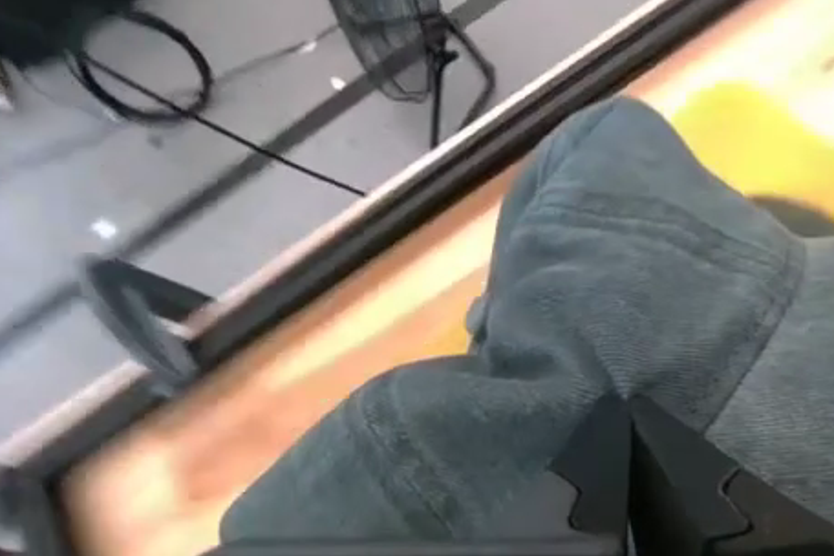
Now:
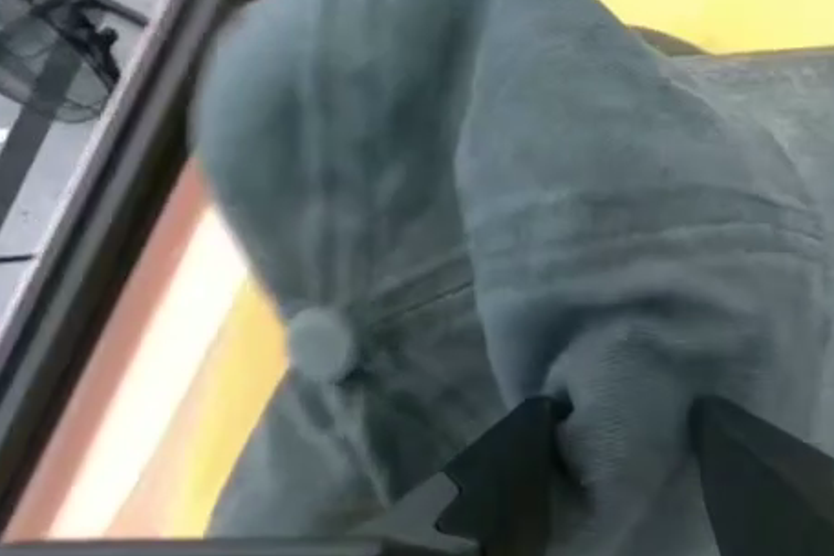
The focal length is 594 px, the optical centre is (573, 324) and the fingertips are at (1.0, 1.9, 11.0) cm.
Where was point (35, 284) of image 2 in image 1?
[370, 212]
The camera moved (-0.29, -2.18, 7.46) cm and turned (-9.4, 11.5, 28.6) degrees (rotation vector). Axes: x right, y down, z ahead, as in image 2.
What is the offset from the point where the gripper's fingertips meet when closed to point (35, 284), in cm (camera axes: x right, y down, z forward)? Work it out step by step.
Same point in image 1: (370, 212)
Lens distortion: small
Without the rotation = (370, 212) rotated by (9.4, -11.5, -28.6) degrees = (160, 254)
Shift in x = 160 − 35 = 125 px
Pixels from centre = 160 − 573 = -413 px
Depth = (focal length × move right − pixels from centre × move ahead) / shift = (594 × (-0.29) − (-413) × 7.46) / 125 = (-172.26 − (-3080.98)) / 125 = 2908.72 / 125 = 23.3 cm
Right of the camera ≈ -21.4 cm
Down from the camera ≈ -1.6 cm
Offset = (right, down, depth) − fingertips = (-21.4, -1.6, 23.3) − (1.0, 1.9, 11.0) = (-22.4, -3.5, 12.3) cm
Between the fingers? no
